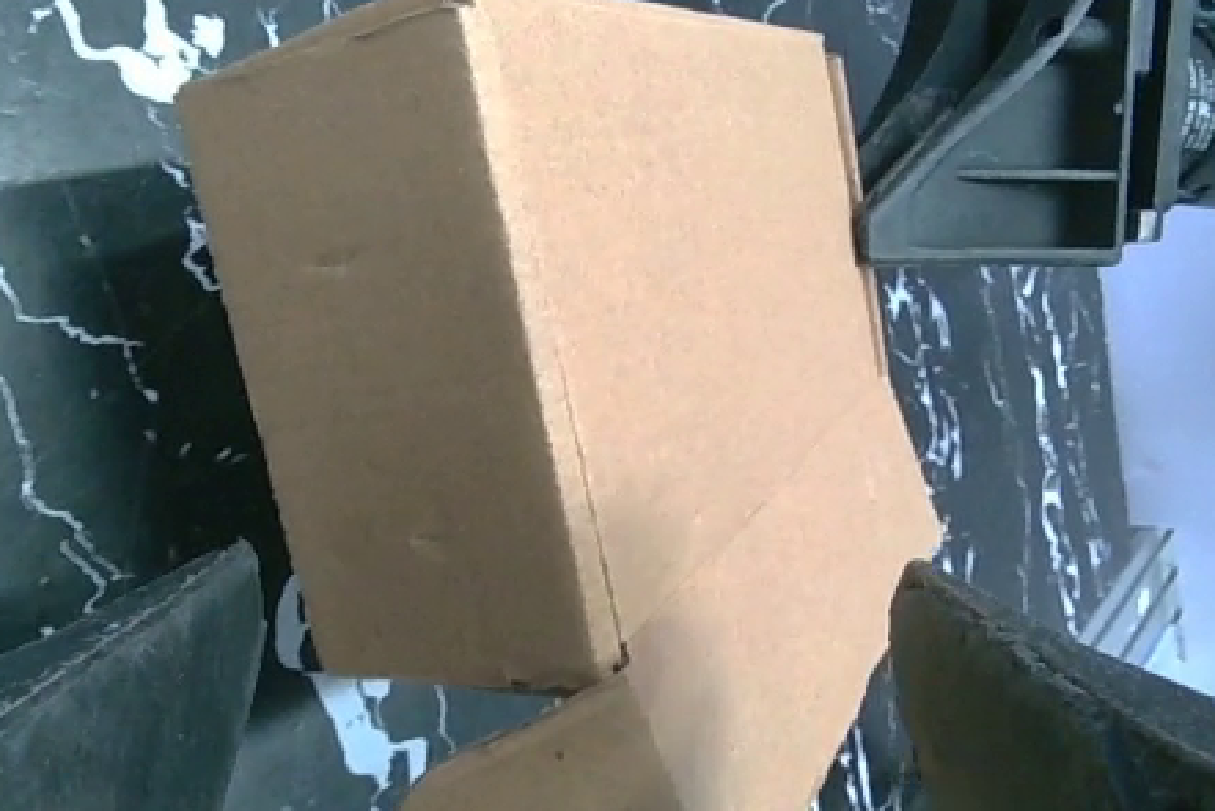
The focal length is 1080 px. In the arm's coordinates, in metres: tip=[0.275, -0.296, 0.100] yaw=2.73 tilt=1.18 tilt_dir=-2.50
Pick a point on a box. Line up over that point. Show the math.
Box: at (551, 298)
Going straight down, the gripper lands at: (569, 587)
Offset right in the picture ≈ -0.012 m
Offset up in the picture ≈ 0.037 m
Picture right, in the arm's axes = (cos(yaw), sin(yaw)) = (cos(2.73), sin(2.73)) = (-0.916, 0.400)
Picture up, in the arm's axes = (-sin(yaw), cos(yaw)) = (-0.400, -0.916)
Move = offset right × picture right + offset up × picture up = -0.012 × (-0.916, 0.400) + 0.037 × (-0.400, -0.916) = (-0.004, -0.039) m
Goal = tip + move = (0.275, -0.296) + (-0.004, -0.039) = (0.271, -0.335) m
Length of the move = √((-0.004)² + (-0.039)²) = 0.039 m
Lined up before the move (within 0.02 m)? 0.039 ≥ 0.02, so no
